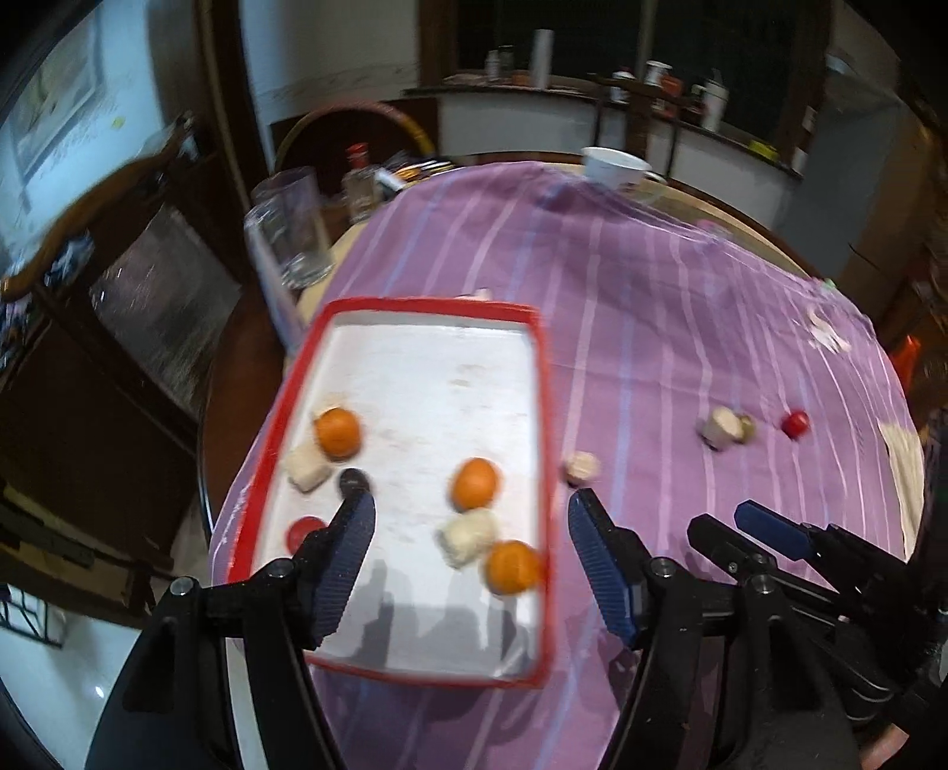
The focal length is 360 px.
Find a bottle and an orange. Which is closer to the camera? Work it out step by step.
Bottle: pixel (360, 188), depth ≈ 50.2 cm
Orange: pixel (337, 429), depth ≈ 24.7 cm
Compare the depths: 24.7 < 50.2
Answer: orange
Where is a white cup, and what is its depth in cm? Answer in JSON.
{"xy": [610, 167], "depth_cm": 42.2}
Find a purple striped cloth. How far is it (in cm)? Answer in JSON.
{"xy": [666, 321], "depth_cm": 35.9}
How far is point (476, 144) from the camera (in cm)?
130.0
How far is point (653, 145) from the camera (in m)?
1.142
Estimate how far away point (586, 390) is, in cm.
30.4
